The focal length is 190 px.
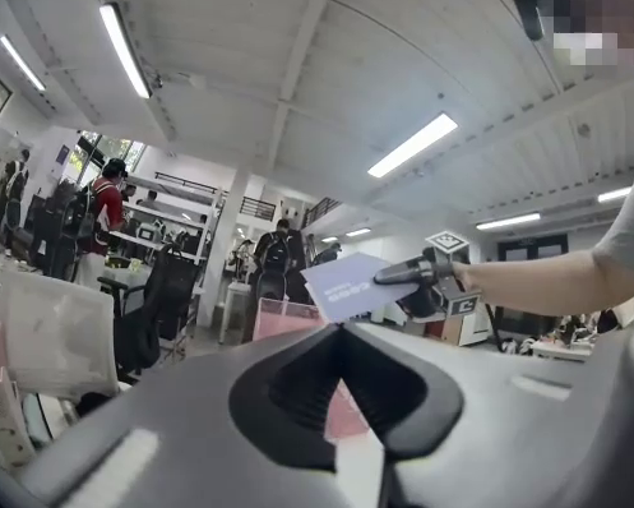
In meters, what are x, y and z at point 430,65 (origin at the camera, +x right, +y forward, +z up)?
(0.902, 0.960, 1.510)

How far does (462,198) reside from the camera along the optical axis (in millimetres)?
2877

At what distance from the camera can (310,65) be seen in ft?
4.134

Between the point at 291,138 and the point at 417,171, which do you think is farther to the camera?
the point at 291,138

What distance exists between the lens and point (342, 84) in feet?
4.642

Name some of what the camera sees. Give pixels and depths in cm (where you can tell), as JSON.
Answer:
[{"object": "organizer", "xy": [285, 317], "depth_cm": 67.7}, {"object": "notebook", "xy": [350, 286]}]

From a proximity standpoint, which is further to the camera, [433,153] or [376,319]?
[376,319]

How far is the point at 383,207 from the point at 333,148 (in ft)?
6.138

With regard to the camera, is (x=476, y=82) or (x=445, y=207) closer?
(x=476, y=82)

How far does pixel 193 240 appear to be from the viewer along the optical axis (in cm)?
247.5

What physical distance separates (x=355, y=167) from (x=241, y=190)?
1914 millimetres

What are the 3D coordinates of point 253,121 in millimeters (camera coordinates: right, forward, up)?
(-894, 2181, 1745)

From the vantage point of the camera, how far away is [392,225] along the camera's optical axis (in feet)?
14.847

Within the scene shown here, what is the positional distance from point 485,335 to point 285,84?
6.064 m

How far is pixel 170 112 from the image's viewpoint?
81.51 inches

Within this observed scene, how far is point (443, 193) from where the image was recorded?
2.916 m

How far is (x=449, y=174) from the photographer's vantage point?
2.328 m

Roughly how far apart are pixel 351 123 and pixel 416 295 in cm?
226.4
